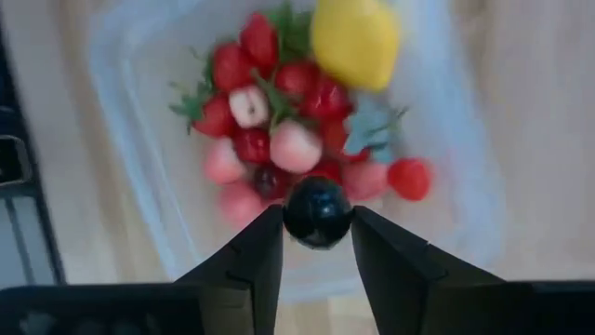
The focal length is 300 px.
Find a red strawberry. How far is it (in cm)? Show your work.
Location: (251, 139)
Edge pixels: (251, 128), (251, 162)
Apparent span = 162 - 128 = 34 px
True span ≈ 2.1 cm
Depth = focal length · true span / apparent span = 300 · 2.1 / 34 = 18.5 cm
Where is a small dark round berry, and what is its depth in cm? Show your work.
Location: (317, 209)
Edge pixels: (303, 244), (333, 182)
Apparent span = √((333 - 303)² + (244 - 182)²) = 69 px
True span ≈ 2.3 cm
Depth = focal length · true span / apparent span = 300 · 2.3 / 69 = 10.0 cm
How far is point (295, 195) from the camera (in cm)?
10.2
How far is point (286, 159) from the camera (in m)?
0.182
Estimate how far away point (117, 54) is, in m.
0.247
